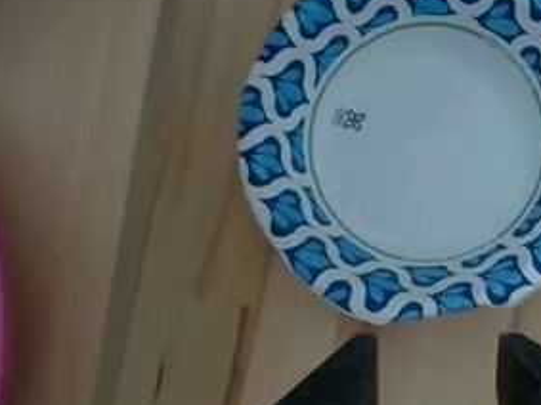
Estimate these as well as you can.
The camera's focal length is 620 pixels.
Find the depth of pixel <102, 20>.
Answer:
389 millimeters
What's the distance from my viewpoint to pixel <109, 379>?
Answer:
356 millimeters
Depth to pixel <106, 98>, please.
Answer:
381 millimeters
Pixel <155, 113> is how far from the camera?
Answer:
374 millimeters
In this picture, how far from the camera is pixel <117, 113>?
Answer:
378 millimeters
